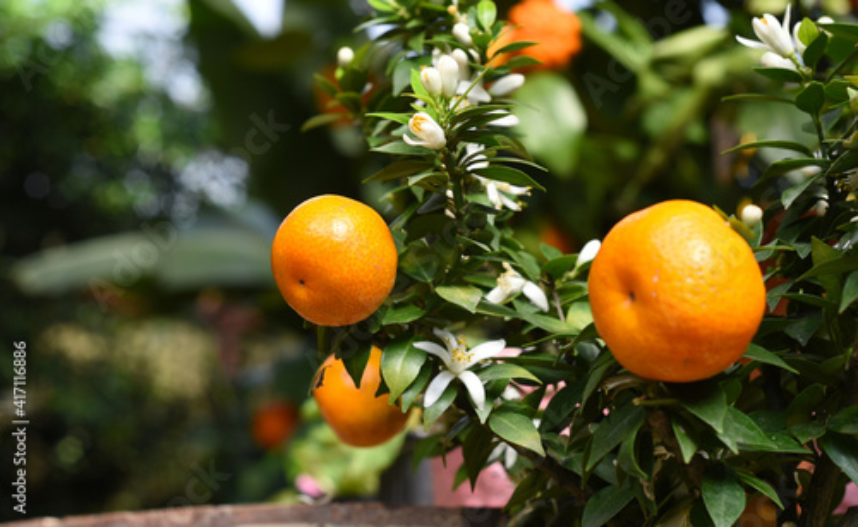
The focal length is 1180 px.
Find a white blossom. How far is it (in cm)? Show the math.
Location: (457, 366)
Edges: (424, 395), (503, 340)
Apparent size = sqrt((503 - 424)^2 + (395 - 340)^2) = 96 px
Actual size: about 3.1 cm
Depth = focal length * actual size / apparent size = 1180 * 3.1 / 96 = 38.1 cm
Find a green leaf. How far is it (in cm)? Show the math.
Location: (551, 121)
Edges: (541, 72), (565, 175)
Apparent size = sqrt((565 - 541)^2 + (175 - 72)^2) = 106 px
Actual size: about 7.2 cm
Depth = focal length * actual size / apparent size = 1180 * 7.2 / 106 = 80.2 cm
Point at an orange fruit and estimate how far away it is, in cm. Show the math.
Location: (676, 292)
Edges: (652, 206), (700, 378)
Apparent size = sqrt((700 - 652)^2 + (378 - 206)^2) = 179 px
Actual size: about 5.2 cm
Depth = focal length * actual size / apparent size = 1180 * 5.2 / 179 = 34.3 cm
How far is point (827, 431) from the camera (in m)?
0.366
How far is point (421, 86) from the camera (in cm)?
38.6
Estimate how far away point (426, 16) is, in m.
0.430
